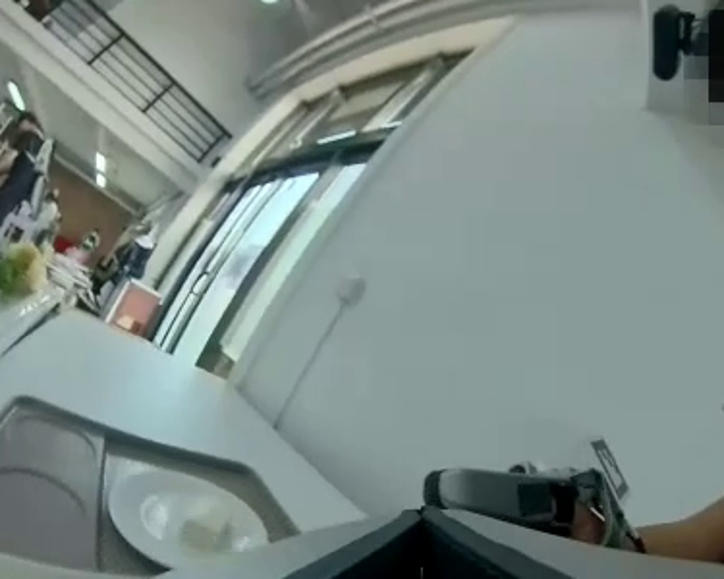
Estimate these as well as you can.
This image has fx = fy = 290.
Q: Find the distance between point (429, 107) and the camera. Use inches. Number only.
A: 62.7
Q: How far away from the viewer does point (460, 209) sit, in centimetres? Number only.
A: 99.5
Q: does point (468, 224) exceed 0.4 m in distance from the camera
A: Yes.
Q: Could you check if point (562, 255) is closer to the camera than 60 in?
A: Yes.
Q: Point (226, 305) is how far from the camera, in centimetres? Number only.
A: 219.9
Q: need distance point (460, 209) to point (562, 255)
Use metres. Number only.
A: 0.401
